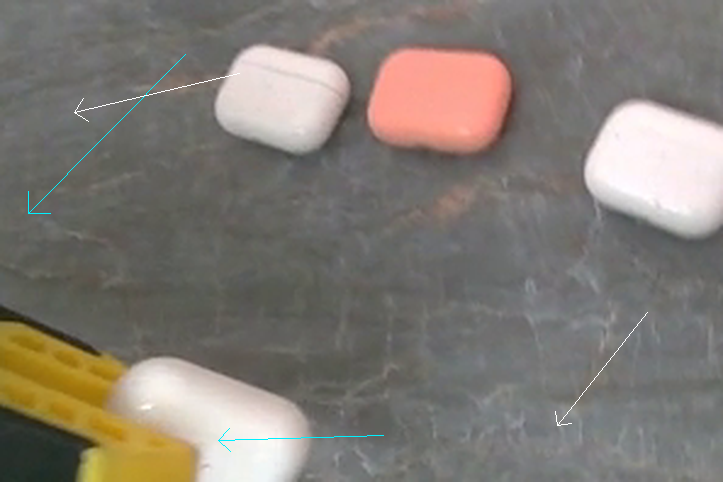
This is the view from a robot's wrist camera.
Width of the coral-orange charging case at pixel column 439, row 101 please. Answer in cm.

6.1 centimeters wide.

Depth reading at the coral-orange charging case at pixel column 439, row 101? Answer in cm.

That's 39.5 centimeters.

